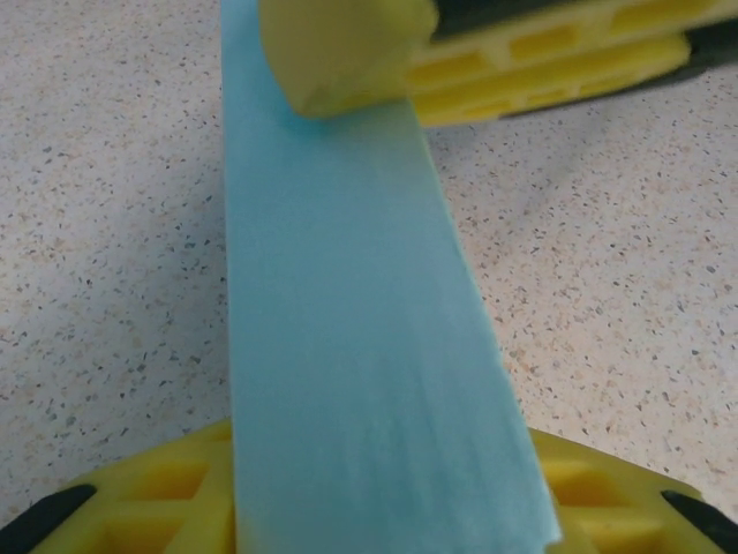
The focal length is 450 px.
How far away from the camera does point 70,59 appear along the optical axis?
0.274 m

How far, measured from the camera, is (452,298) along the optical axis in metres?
0.066

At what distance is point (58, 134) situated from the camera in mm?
240

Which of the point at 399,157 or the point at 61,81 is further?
the point at 61,81

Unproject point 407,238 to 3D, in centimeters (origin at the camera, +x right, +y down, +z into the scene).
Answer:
(0.6, -0.6, 6.7)

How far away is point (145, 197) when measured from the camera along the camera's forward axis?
219 millimetres

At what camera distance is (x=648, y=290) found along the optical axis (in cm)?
19.8

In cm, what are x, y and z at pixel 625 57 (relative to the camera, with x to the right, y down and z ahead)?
(4.2, -3.6, 7.2)

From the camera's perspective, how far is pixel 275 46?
0.065 m

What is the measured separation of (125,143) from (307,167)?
8.31 inches

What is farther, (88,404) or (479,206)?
(479,206)

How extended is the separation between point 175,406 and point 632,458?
0.169m

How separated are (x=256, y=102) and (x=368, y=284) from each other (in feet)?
0.134

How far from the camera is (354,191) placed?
70 millimetres

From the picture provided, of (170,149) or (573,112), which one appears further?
(573,112)

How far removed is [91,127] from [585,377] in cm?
27.5

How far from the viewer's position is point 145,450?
0.159 metres
